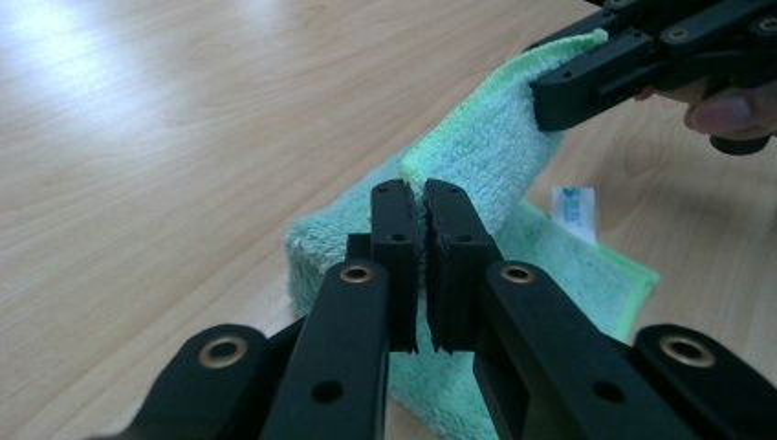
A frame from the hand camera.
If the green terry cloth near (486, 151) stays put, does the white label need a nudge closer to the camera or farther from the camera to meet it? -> closer
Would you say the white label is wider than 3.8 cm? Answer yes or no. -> no
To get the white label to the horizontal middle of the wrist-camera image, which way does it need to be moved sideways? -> left
